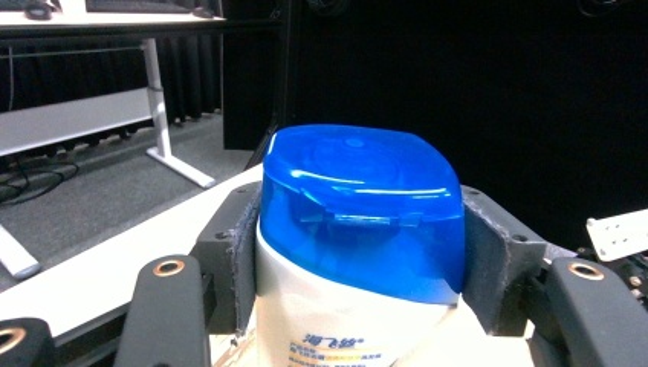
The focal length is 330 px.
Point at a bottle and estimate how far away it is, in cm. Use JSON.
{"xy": [361, 236], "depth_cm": 7.0}
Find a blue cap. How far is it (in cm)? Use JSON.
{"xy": [362, 204], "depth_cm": 7.0}
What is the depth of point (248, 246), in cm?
8.0
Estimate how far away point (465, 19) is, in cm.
100.0
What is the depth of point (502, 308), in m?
0.074
